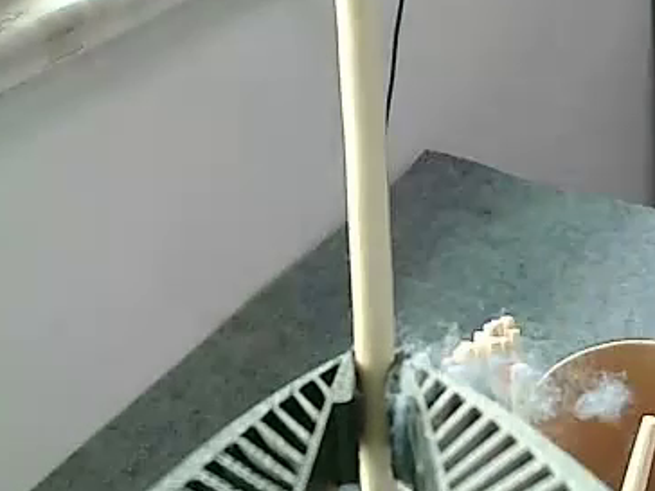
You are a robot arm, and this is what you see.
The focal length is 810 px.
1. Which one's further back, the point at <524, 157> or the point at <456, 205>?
The point at <524, 157>.
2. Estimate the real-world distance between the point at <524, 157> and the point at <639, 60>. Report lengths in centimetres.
31.0 centimetres.
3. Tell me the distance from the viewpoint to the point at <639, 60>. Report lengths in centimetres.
107.6 centimetres.
